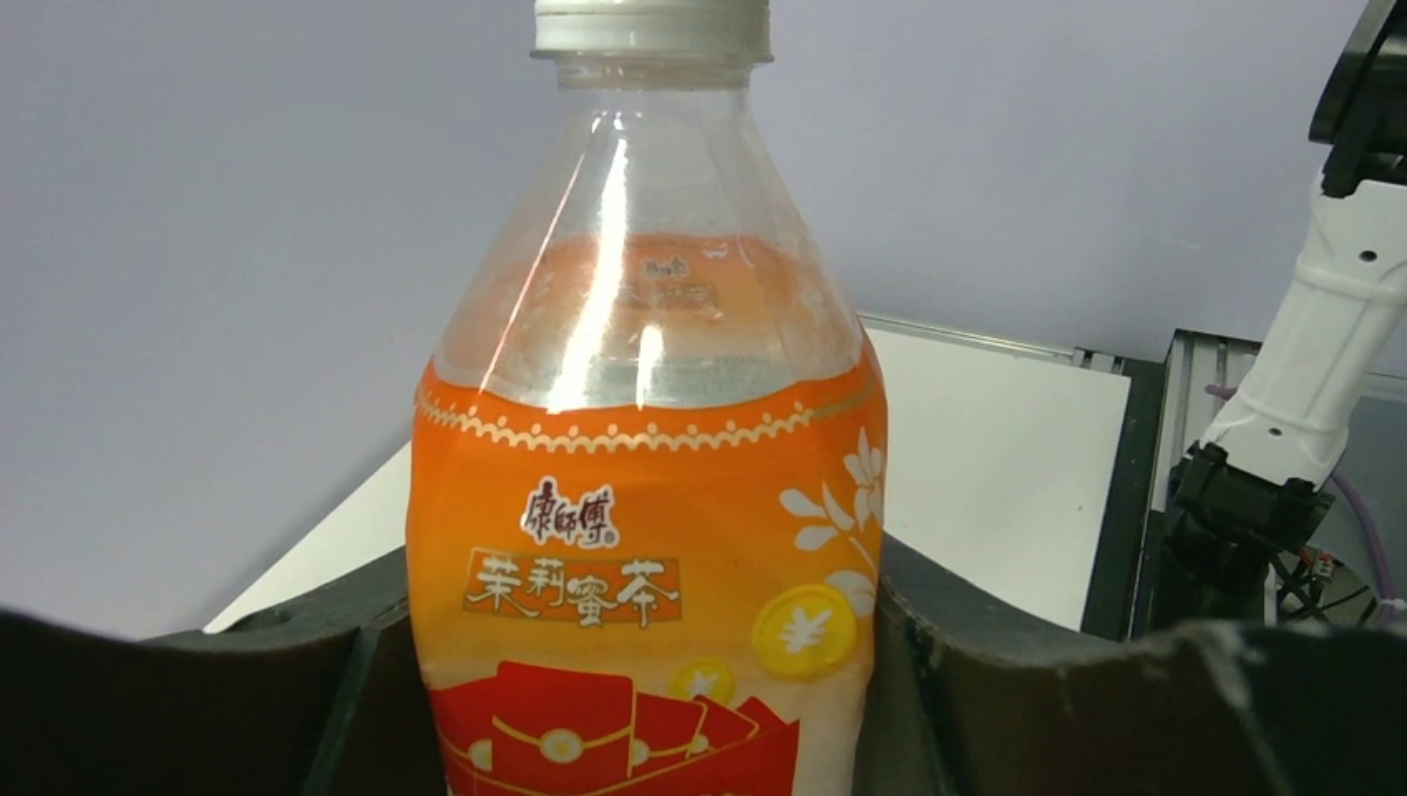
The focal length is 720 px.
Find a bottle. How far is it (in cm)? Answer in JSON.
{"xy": [647, 513], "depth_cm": 7.2}
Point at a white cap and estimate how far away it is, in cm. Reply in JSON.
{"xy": [730, 33], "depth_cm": 8.4}
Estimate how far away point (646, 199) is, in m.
0.08
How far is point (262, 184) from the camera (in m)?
0.63
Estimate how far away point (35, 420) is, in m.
0.53
